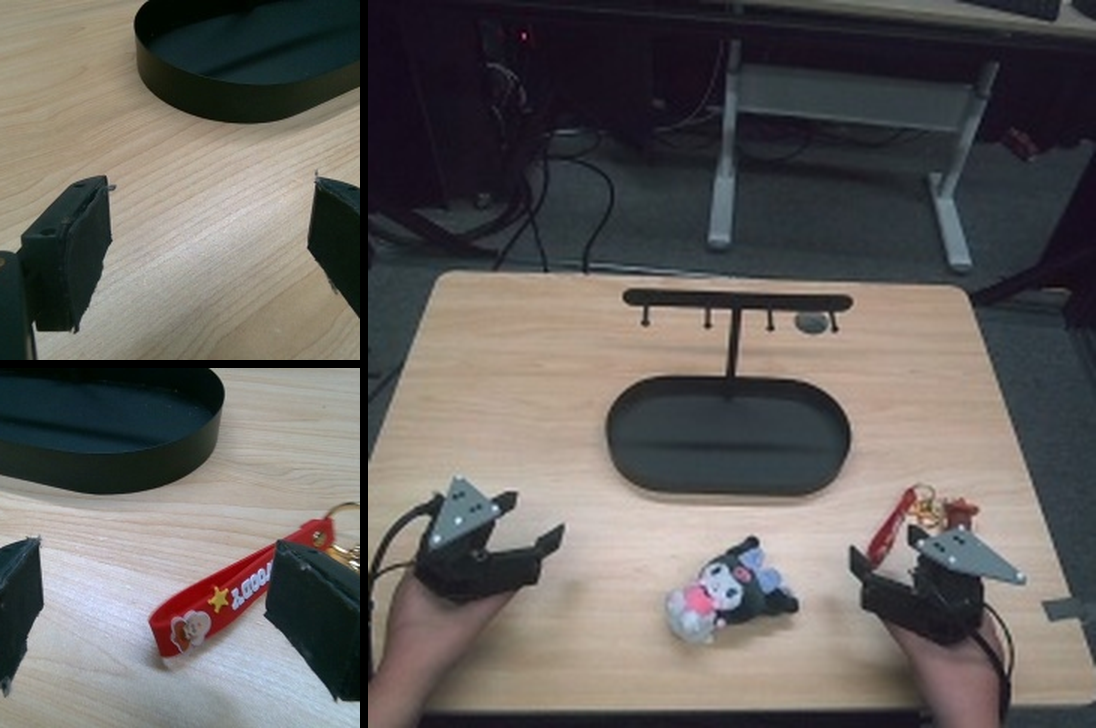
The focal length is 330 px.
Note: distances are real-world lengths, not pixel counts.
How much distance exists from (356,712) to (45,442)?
23.9 centimetres

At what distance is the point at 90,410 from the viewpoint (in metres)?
0.264

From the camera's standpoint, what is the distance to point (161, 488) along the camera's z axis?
0.206 meters

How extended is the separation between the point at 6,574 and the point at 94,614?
77 mm

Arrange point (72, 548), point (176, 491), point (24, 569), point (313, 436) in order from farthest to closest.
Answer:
point (313, 436), point (176, 491), point (72, 548), point (24, 569)

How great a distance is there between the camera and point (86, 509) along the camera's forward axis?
0.623 feet

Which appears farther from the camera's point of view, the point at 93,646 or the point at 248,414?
the point at 248,414

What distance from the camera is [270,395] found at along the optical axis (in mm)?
294

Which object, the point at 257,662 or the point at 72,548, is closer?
the point at 257,662

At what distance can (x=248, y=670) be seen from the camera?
135 millimetres

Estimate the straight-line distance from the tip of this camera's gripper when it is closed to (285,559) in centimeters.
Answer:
4.2

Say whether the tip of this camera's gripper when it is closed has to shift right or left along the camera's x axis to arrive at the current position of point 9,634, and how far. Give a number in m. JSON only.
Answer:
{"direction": "left", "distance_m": 0.030}

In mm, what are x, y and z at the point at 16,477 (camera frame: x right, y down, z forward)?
(-109, -48, 204)

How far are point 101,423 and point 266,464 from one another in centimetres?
12.8

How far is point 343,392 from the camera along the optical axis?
0.300 metres

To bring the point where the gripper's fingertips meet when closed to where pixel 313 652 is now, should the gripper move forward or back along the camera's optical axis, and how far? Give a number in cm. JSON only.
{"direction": "back", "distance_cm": 2.8}

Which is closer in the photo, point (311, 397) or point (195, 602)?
point (195, 602)

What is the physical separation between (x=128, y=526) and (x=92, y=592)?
4.7 centimetres

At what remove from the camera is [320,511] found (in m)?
0.199

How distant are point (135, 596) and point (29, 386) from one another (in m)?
0.256

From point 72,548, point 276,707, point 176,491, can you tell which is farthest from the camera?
point 176,491

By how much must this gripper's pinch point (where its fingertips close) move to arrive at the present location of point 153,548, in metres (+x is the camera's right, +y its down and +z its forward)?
(-0.005, -0.008, 0.061)

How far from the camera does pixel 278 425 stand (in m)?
0.261

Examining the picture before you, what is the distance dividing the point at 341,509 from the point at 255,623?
0.312 feet

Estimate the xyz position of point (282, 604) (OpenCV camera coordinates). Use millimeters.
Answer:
(28, 16, 95)

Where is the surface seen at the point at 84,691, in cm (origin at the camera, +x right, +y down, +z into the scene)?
(-3.7, 5.6, 12.3)

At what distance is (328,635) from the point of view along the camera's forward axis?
79 mm
